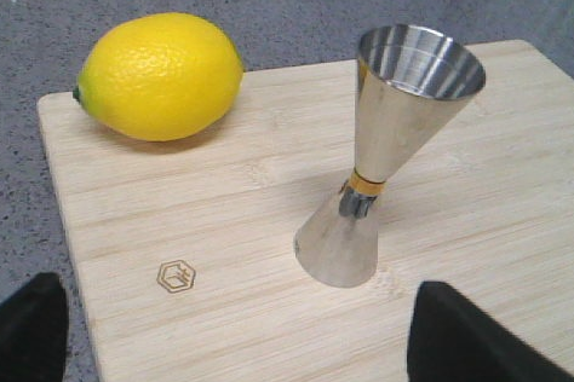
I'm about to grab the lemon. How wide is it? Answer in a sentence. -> The breadth of the lemon is about 7.4 cm.
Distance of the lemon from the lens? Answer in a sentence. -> The image puts the lemon at a depth of 28.7 cm.
